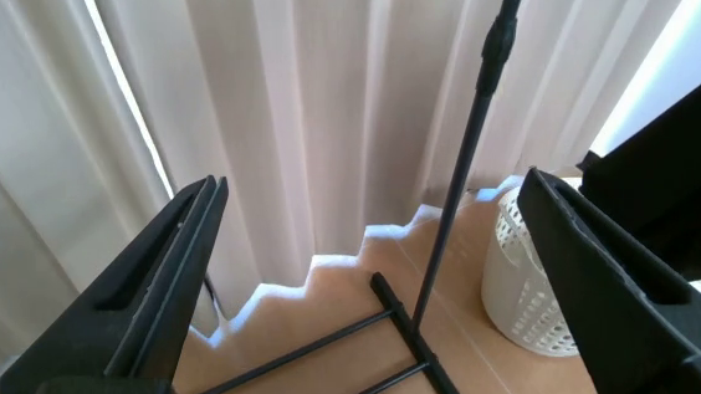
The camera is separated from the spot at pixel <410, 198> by 122.0cm.
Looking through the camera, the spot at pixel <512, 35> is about 49.7cm away.
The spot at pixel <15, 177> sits 60.4cm from the camera.
